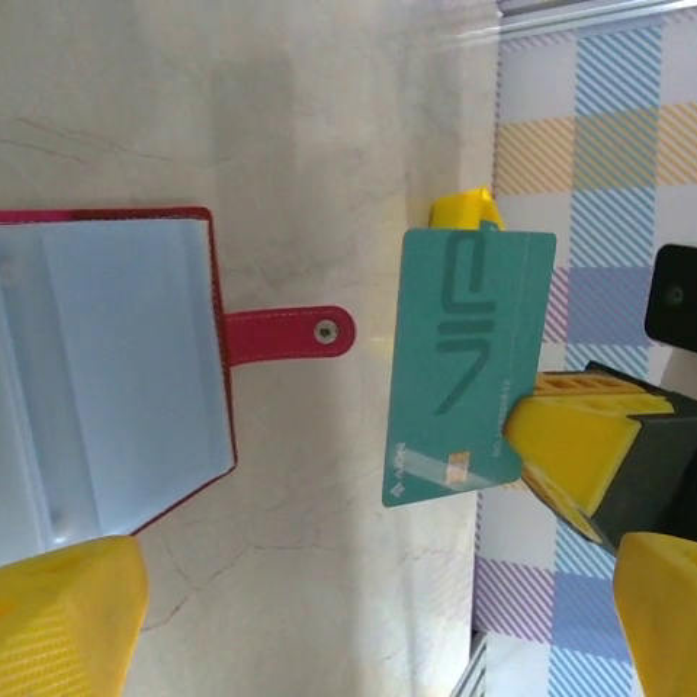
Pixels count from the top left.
For the fingertips to be even with the thin teal plastic credit card, the arm must advance 8.6 centimeters.
